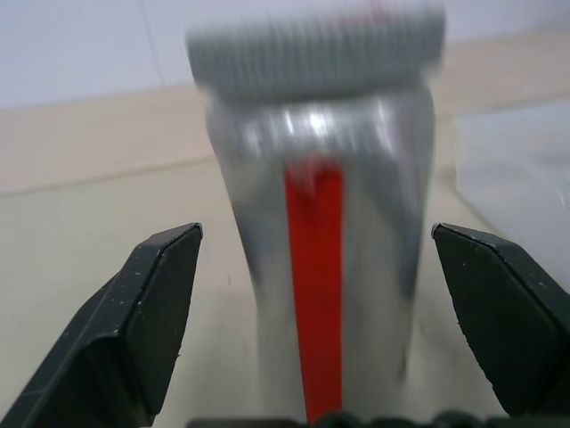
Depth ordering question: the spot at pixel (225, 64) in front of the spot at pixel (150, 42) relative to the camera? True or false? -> True
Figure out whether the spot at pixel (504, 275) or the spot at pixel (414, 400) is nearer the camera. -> The spot at pixel (504, 275)
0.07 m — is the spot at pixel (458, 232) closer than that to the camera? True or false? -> False
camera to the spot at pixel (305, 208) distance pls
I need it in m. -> Approx. 0.066 m
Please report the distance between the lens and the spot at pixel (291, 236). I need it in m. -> Approx. 0.069 m
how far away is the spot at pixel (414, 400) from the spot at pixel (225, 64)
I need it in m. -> Approx. 0.108 m
